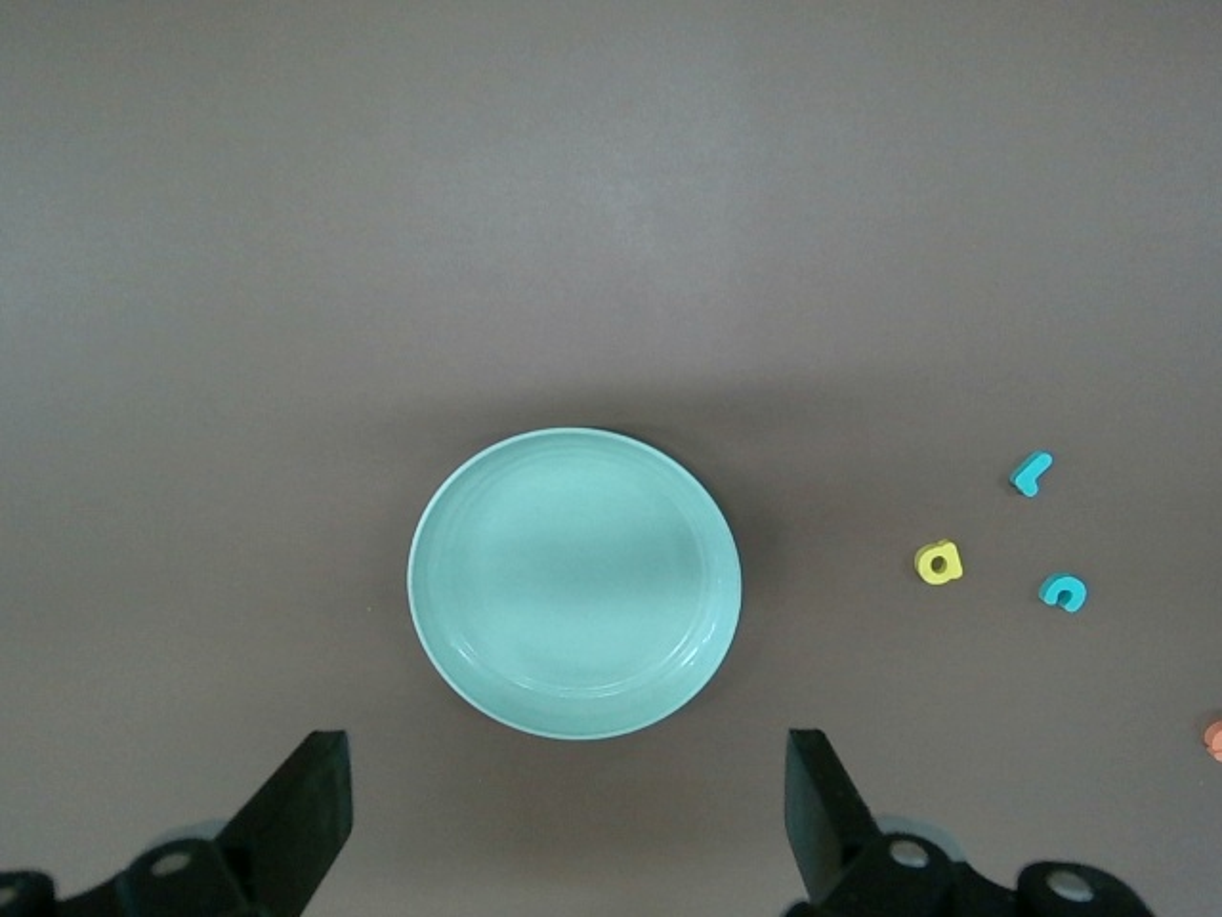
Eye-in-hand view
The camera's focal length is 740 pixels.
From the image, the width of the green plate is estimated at 0.196 m.
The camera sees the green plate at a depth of 0.458 m.
